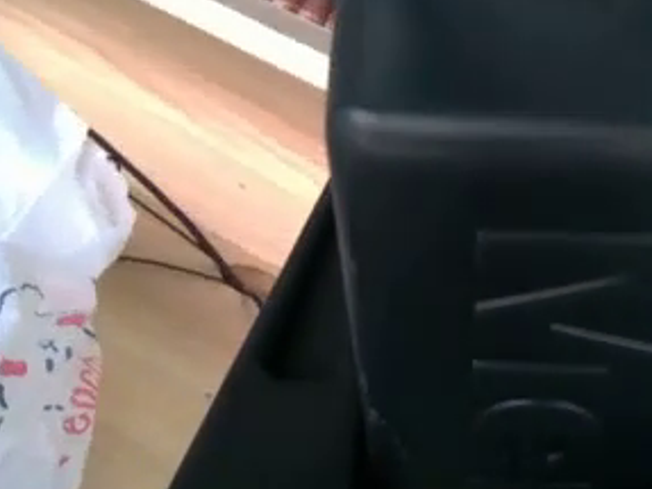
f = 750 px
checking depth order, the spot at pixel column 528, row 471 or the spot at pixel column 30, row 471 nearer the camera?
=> the spot at pixel column 528, row 471
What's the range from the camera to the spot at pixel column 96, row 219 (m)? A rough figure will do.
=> about 0.35m
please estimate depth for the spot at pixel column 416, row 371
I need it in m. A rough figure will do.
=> about 0.06m
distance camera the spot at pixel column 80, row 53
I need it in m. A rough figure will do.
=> about 0.58m
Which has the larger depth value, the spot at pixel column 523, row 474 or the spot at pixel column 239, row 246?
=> the spot at pixel column 239, row 246
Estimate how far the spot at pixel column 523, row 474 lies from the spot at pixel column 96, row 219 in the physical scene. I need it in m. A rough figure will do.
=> about 0.30m
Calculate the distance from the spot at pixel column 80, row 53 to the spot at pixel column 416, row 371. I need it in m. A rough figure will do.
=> about 0.57m
